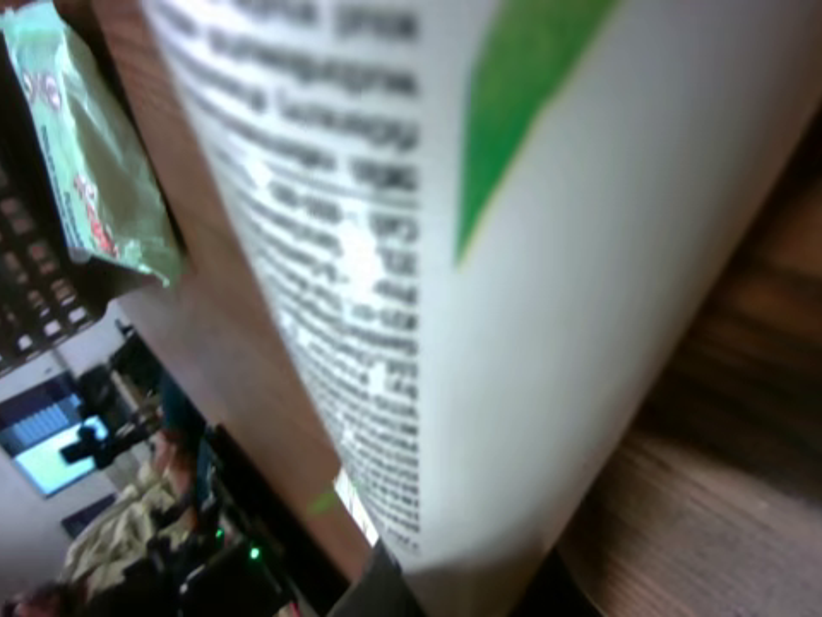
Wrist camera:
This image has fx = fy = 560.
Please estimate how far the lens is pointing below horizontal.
27 deg
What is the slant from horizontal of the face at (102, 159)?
88 deg
